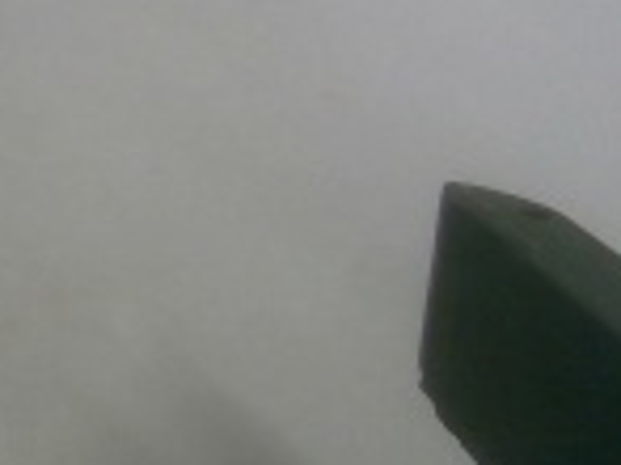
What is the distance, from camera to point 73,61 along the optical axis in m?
0.180

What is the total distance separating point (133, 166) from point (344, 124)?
0.041 metres

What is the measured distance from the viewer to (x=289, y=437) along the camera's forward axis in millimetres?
139

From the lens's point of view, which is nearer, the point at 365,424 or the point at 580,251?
the point at 580,251

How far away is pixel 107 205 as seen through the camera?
15.9cm

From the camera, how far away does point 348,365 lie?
0.148 meters

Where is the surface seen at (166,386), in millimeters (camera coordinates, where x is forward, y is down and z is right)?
(141, 24, -22)

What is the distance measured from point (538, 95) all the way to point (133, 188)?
81 mm

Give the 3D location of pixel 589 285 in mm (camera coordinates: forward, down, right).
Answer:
(83, 4, 22)

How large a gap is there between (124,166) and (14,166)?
0.020m

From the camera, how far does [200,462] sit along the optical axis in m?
0.134

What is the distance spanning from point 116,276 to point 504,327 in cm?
7.8

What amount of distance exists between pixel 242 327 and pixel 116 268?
0.076ft

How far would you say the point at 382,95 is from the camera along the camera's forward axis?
186 millimetres

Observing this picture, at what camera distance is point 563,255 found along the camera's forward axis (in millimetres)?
88

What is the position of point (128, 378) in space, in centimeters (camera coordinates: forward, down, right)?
(14.0, 2.3, -2.8)

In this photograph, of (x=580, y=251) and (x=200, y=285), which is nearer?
(x=580, y=251)

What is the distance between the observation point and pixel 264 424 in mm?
140

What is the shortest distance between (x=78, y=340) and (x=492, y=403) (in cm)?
7.2

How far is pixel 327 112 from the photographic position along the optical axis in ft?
0.592
